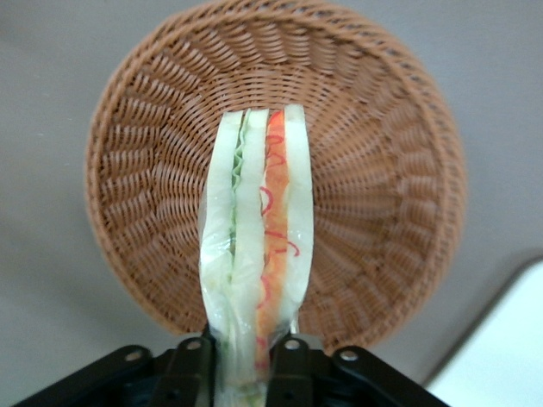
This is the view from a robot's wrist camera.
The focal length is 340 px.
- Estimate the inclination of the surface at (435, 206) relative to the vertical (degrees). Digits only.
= 23
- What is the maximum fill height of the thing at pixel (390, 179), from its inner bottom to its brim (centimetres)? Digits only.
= 4.6
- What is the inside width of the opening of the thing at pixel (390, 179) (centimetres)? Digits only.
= 26.4
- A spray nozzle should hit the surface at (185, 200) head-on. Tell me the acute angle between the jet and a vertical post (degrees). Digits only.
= 2
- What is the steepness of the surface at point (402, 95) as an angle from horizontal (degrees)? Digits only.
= 68
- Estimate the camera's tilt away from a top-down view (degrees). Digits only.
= 17
